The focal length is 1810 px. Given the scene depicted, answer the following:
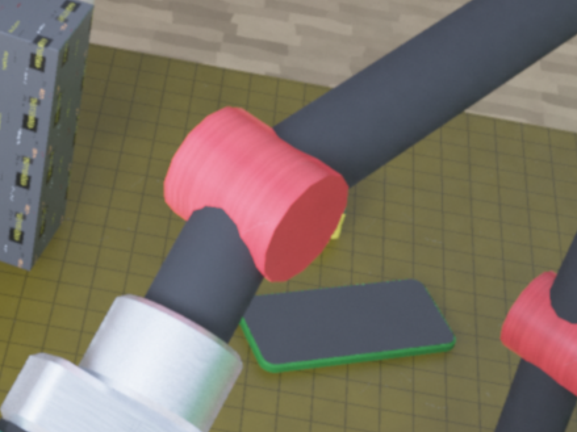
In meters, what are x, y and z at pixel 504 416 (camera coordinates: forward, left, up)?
(1.211, -0.143, -0.133)

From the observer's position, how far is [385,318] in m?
1.385

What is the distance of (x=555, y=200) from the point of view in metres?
1.559

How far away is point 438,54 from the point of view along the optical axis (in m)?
0.855

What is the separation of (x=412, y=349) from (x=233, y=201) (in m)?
0.589

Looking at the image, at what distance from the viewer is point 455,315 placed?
1416mm

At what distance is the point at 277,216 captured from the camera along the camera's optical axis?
0.787m

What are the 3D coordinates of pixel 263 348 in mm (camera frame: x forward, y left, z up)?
(1333, 18, -98)

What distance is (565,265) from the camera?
44.86 inches

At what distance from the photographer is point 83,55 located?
1307 millimetres

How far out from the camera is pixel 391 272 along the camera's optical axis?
144.2 cm

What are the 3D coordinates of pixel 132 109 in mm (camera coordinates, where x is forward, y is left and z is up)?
(1547, 134, 91)

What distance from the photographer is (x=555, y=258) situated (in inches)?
58.90
